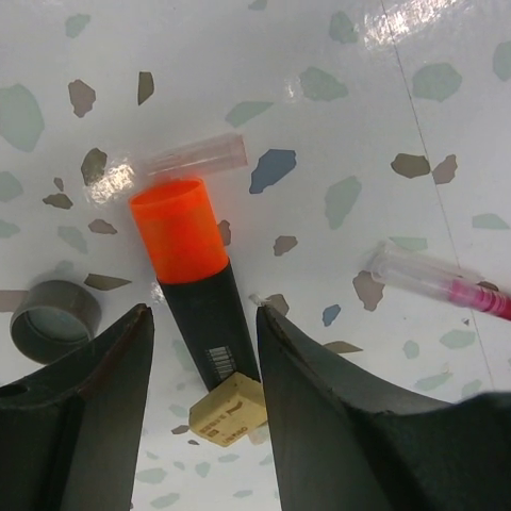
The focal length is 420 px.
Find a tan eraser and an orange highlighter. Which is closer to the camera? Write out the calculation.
Tan eraser: pixel (232, 410), depth ≈ 17.1 cm
Orange highlighter: pixel (172, 213), depth ≈ 13.6 cm
Compare the depths: 13.6 < 17.1
Closer to the camera: orange highlighter
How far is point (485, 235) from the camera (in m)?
0.157
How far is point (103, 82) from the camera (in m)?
0.130
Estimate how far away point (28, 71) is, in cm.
12.8
